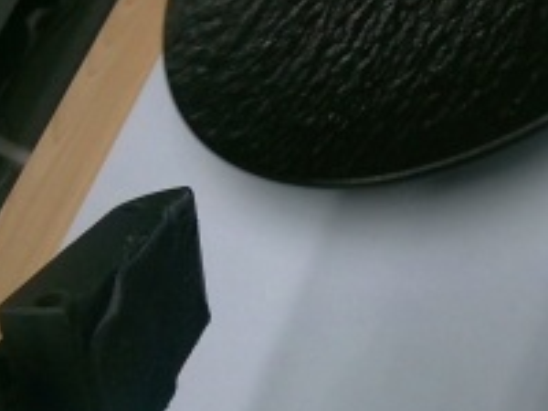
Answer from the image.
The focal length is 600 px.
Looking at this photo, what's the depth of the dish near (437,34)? That's 19.9 centimetres.
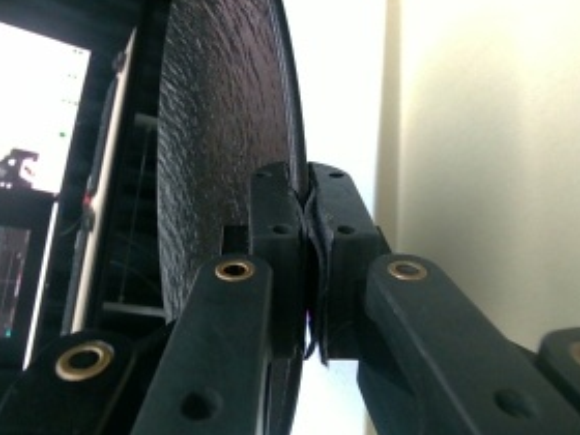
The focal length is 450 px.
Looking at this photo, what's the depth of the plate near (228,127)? That's 18.6 centimetres.
